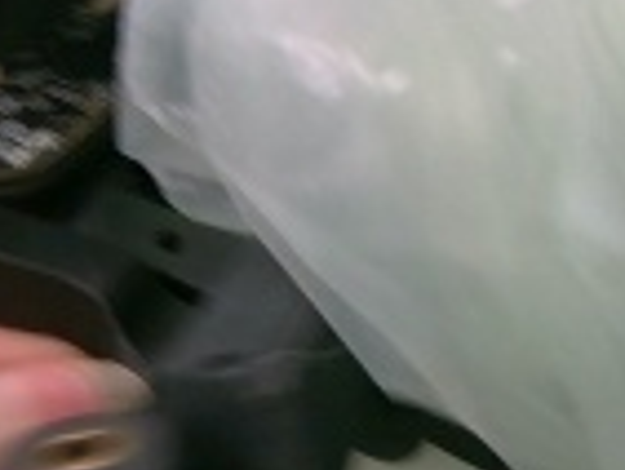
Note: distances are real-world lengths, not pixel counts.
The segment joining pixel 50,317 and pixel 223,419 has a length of 4.4 cm.
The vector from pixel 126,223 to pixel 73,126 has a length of 1.3 cm.
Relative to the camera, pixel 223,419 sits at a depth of 7.6 cm.
